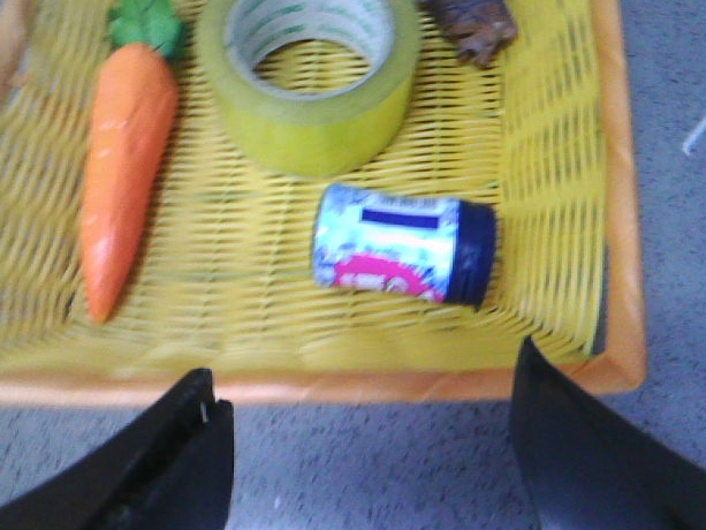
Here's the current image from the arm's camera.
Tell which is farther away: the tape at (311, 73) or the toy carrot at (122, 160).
The tape.
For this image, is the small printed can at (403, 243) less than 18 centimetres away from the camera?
Nope.
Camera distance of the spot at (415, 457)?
26.5 centimetres.
